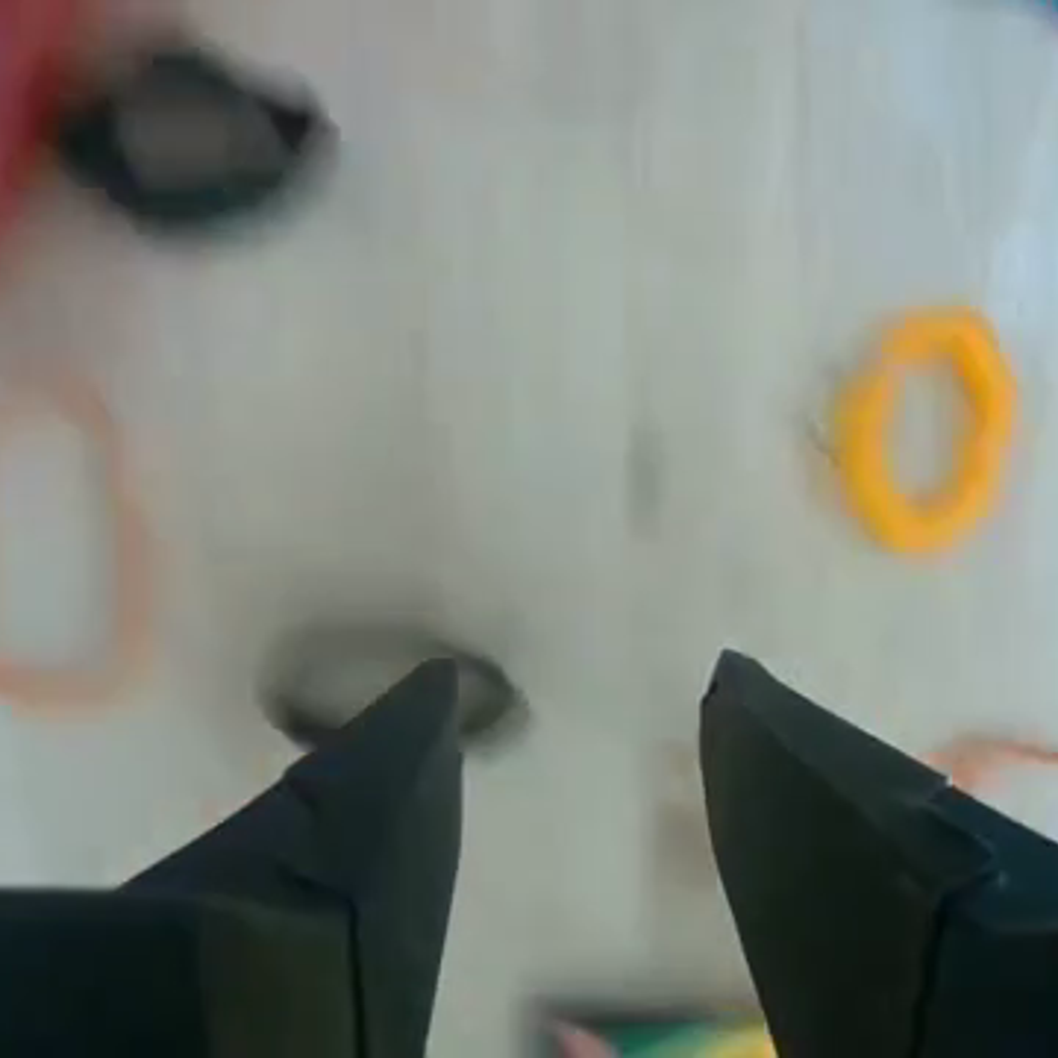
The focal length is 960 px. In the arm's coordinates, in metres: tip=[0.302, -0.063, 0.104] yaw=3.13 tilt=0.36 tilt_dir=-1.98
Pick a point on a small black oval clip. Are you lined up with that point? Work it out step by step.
Small black oval clip: at (192, 142)
Spot straight below the gripper: (466, 614)
Gap right in the image ≈ -0.057 m
Gap up in the image ≈ 0.095 m
Image right, in the arm's axes = (cos(yaw), sin(yaw)) = (cos(3.13), sin(3.13)) = (-1.000, 0.012)
Image up, in the arm's axes = (-sin(yaw), cos(yaw)) = (-0.012, -1.000)
Move = gap right × image right + gap up × image up = -0.057 × (-1.000, 0.012) + 0.095 × (-0.012, -1.000) = (0.056, -0.096) m
New position = tip + move = (0.302, -0.063) + (0.056, -0.096) = (0.358, -0.159) m
Length of the move = √(0.056² + (-0.096)²) = 0.111 m
Lined up (within 0.02 m)? 0.111 ≥ 0.02, so no
